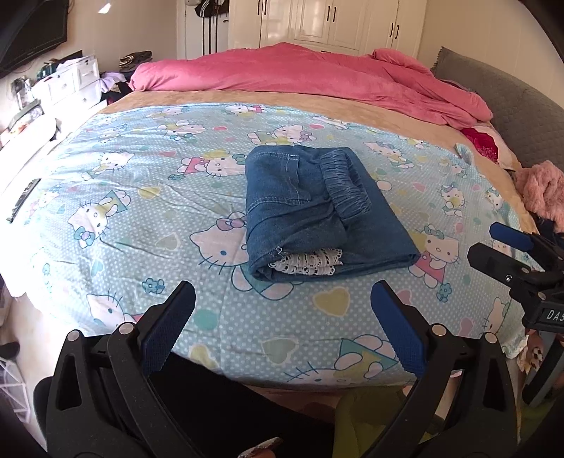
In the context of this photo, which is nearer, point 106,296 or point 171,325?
point 171,325

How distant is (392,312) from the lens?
0.084m

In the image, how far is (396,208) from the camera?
11.48 inches

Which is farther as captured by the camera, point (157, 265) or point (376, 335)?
point (157, 265)

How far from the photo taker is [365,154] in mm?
403

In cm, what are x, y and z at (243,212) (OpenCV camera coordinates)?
(-4.7, -1.5, 26.7)

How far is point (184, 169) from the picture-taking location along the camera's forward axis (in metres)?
0.326

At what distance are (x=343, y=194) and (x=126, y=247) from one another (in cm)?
25.7

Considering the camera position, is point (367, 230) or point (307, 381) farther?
point (367, 230)

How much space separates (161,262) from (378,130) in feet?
1.787

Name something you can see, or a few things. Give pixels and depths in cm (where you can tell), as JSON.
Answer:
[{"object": "pink duvet", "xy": [317, 78], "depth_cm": 66.1}, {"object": "blue denim pants", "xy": [317, 215], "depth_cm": 20.1}, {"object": "grey headboard", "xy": [511, 116]}, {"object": "light blue cartoon-cat sheet", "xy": [141, 218], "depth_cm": 24.3}]

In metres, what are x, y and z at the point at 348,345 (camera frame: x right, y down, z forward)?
(0.063, 0.114, 0.176)

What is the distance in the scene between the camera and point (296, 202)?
208mm

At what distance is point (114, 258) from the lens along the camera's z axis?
199 millimetres

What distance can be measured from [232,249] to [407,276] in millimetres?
199

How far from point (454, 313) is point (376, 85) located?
2.856 feet

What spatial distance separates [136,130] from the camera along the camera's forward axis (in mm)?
419

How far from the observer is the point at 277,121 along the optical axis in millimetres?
466
